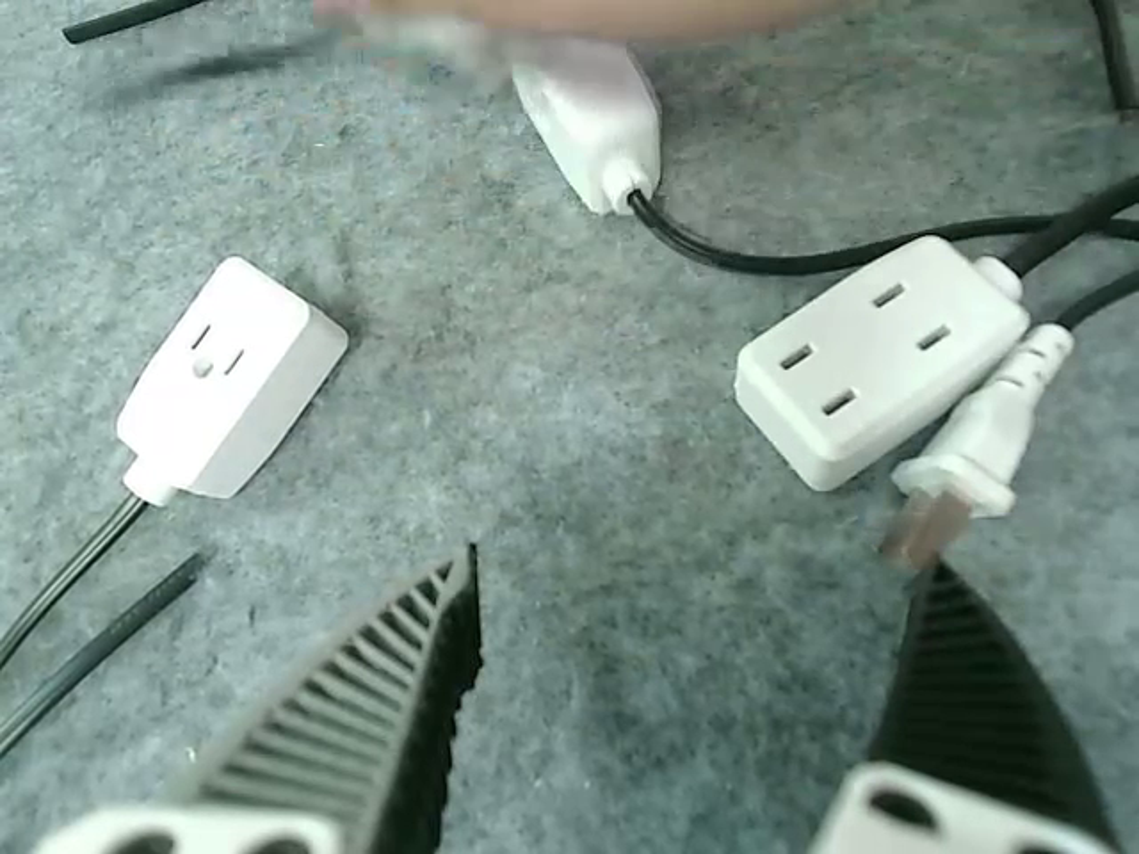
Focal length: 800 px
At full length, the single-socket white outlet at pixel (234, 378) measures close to 5.1 centimeters.
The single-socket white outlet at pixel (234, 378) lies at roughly 16.0 centimeters from the camera.
